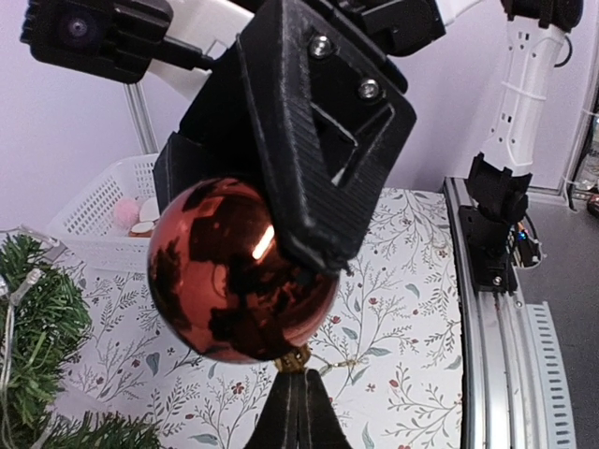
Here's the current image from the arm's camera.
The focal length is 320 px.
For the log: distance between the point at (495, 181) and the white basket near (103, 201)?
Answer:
0.658 meters
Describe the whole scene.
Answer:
A black robot gripper is close to a shiny red ball ornament above a surface covered in a floral pattern. A white basket holding a few small items sits behind it, and green artificial-looking foliage is on the left. On the right, another robot arm stands by a metal rail, next to a grey surface.
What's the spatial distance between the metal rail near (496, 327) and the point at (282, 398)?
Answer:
0.373 meters
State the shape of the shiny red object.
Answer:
Round, like a ball.
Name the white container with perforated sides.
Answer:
A plastic basket.
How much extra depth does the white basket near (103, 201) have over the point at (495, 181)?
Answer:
0.182 meters
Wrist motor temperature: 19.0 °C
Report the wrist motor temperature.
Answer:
19.0 °C
